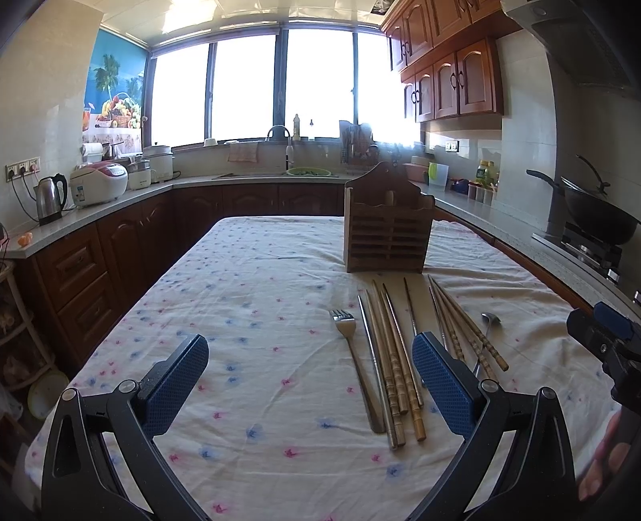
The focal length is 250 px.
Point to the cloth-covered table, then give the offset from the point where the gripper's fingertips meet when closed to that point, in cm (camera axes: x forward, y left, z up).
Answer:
(257, 305), offset (18.3, 6.7, -2.0)

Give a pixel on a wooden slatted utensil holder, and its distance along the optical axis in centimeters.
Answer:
(388, 237), 38.5 centimeters

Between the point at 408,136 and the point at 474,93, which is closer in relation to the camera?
the point at 474,93

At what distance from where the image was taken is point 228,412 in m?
0.167

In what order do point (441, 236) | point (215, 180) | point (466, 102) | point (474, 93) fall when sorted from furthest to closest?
point (215, 180)
point (466, 102)
point (474, 93)
point (441, 236)

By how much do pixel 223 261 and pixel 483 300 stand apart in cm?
45.6

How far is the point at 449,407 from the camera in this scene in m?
0.066

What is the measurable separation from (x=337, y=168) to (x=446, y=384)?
1.941 m

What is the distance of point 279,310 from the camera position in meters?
0.305

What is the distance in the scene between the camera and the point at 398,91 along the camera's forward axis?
1675 millimetres

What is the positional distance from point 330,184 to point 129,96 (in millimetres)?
1986

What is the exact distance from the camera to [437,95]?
1134 millimetres

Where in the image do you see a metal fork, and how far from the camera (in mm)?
(353, 353), 238 mm

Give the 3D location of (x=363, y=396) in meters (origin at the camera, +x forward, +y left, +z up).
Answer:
(0.187, -0.047, -0.115)

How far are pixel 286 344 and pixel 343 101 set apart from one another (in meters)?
2.177

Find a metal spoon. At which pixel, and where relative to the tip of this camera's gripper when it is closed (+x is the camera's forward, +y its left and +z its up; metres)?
(490, 320), offset (0.137, -0.250, -0.043)

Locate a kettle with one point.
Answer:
(50, 198)

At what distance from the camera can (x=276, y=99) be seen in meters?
1.780

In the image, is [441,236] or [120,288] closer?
[441,236]

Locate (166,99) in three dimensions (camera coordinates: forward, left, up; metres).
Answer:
(1.691, 1.353, 1.558)

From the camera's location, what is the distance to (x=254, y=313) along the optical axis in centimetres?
29.6

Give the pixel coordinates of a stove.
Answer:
(590, 248)

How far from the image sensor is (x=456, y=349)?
0.228 metres
